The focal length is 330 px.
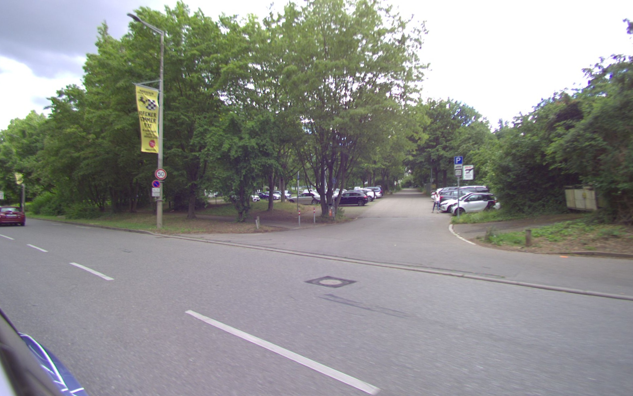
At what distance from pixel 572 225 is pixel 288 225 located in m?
13.4

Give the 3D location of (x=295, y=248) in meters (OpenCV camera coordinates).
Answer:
(-0.74, 1.66, 11.22)

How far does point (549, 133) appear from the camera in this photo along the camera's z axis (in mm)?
14922

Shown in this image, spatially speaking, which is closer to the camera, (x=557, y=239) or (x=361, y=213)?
(x=557, y=239)

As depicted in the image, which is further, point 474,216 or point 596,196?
point 474,216

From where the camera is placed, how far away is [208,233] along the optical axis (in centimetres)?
1695

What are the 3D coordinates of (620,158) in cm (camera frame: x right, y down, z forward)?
(962, -123, 1061)

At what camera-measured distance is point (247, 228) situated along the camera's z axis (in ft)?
59.3

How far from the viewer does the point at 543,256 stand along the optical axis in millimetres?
8651

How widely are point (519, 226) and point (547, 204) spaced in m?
3.86

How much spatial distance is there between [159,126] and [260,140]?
5.94 metres

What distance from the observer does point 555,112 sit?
1457 centimetres

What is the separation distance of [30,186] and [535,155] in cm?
6798

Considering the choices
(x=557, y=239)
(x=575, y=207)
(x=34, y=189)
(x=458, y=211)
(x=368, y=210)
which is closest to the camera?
(x=557, y=239)

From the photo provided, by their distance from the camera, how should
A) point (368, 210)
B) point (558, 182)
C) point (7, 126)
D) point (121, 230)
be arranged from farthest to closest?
point (7, 126) > point (368, 210) > point (121, 230) > point (558, 182)

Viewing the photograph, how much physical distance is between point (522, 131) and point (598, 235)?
27.8 ft

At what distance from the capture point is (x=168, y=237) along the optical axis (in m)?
15.4

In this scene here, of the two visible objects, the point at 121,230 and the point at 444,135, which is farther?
the point at 444,135

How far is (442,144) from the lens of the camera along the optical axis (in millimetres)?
45987

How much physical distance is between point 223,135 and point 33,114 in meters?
57.5

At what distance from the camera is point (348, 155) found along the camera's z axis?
2205 centimetres

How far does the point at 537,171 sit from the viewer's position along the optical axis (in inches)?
645

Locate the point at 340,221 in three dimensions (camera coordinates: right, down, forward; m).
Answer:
(1.53, 1.44, 21.06)
